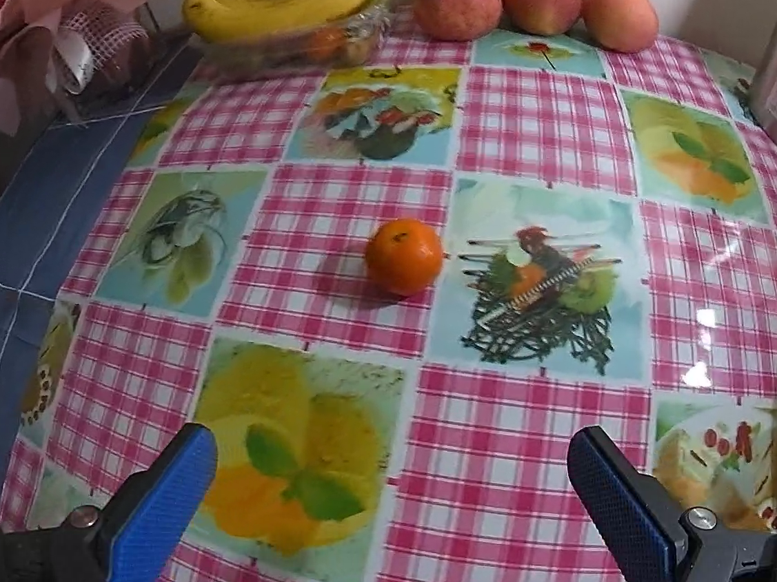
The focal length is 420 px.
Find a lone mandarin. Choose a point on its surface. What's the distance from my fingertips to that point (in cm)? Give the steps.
Where the fingertips would meet: pixel (387, 412), depth ≈ 13.1 cm
Lone mandarin: pixel (403, 257), depth ≈ 20.5 cm
Ahead = object depth - fingertip depth = 20.5 - 13.1 = 7.4 cm
Right of the fingertips ≈ 0.8 cm
Down from the fingertips ≈ -5.7 cm
Straight-line distance = √(ahead² + right² + down²) = √(7.4² + 0.8² + (-5.7)²) = 9.4 cm
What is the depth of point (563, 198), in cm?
24.2
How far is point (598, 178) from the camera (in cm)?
24.4
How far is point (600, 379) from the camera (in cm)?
19.4
